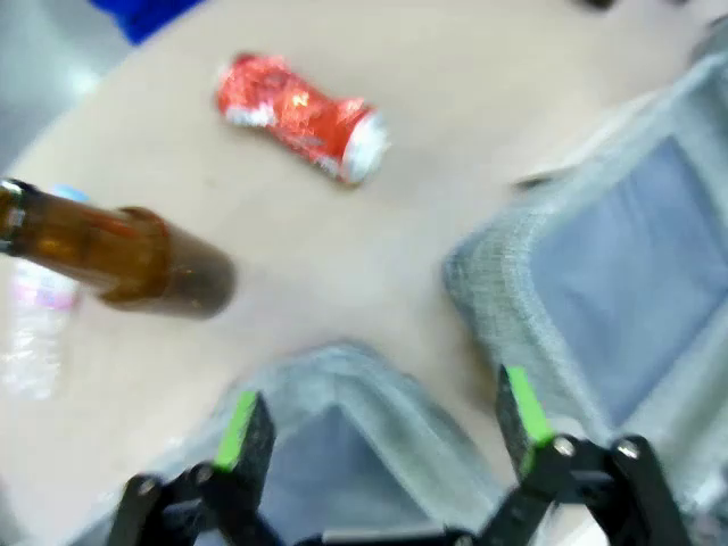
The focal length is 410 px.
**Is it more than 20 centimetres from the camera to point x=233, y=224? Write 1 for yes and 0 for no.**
1

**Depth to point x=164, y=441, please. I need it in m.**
0.27

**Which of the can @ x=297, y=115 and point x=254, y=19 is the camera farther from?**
point x=254, y=19

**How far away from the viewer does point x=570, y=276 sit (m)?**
0.28

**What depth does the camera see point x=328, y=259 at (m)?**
0.29

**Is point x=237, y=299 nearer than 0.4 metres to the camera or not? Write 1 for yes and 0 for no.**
1

